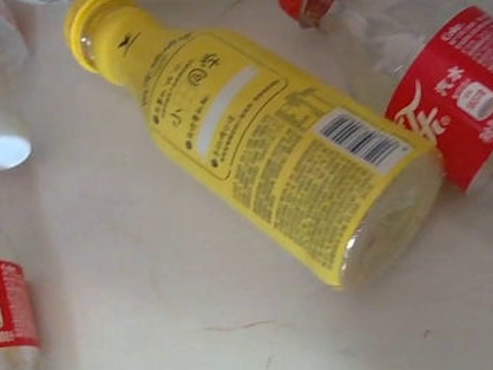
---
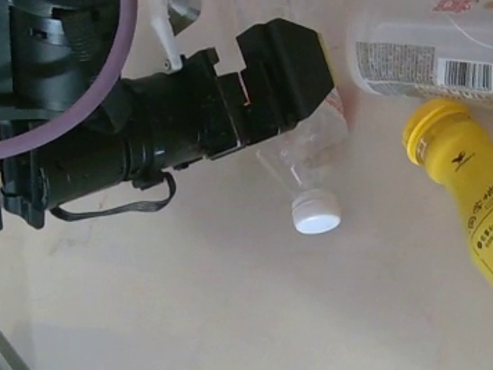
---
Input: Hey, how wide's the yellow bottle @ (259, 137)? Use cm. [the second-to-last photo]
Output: 6.1 cm
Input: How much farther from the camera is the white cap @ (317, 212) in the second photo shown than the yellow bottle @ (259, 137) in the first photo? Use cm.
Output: 15.0 cm
